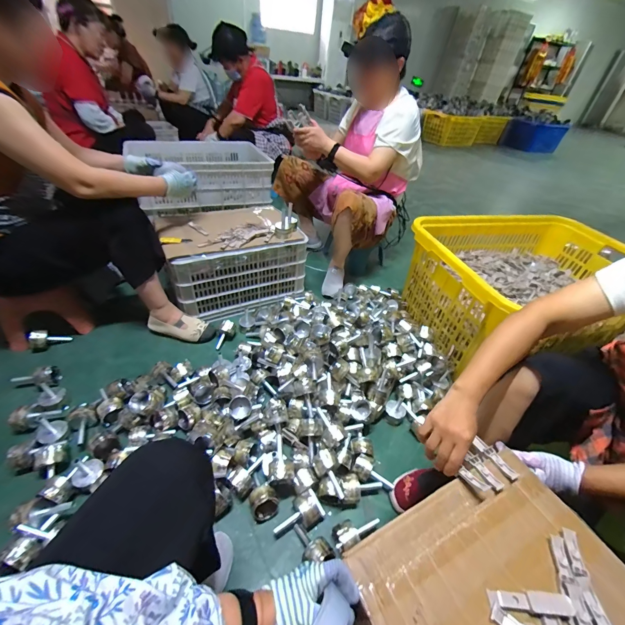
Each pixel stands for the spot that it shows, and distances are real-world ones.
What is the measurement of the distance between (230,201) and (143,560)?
4.978ft

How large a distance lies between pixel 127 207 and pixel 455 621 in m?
1.225

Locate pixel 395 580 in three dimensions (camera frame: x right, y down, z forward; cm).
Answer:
(11.2, 36.3, 40.2)

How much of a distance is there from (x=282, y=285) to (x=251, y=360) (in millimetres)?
384

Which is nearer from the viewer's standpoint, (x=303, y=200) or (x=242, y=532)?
(x=242, y=532)

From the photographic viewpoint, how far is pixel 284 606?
0.370 meters

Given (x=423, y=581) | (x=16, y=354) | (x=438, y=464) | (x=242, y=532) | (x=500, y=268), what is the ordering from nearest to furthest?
(x=423, y=581) → (x=438, y=464) → (x=242, y=532) → (x=16, y=354) → (x=500, y=268)

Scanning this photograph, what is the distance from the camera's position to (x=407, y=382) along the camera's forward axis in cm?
98.7

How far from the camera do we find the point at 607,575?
0.437 meters

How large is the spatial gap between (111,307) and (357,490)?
3.775 ft

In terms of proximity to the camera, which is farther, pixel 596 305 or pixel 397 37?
pixel 397 37

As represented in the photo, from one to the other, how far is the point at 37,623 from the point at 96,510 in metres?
0.121

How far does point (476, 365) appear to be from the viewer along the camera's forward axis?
55.2 centimetres

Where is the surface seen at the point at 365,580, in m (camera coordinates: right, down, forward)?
(0.071, 0.361, 0.399)

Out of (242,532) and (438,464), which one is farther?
(242,532)

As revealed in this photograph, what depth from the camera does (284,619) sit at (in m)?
0.361

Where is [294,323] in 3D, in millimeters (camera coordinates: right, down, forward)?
(-64, 39, 1063)

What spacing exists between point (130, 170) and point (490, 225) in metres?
1.359

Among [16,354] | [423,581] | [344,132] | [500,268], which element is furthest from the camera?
[344,132]

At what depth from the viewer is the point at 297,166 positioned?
146.7cm

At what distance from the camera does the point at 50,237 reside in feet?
2.894

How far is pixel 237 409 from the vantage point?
825 millimetres

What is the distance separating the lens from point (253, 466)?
76.0 cm
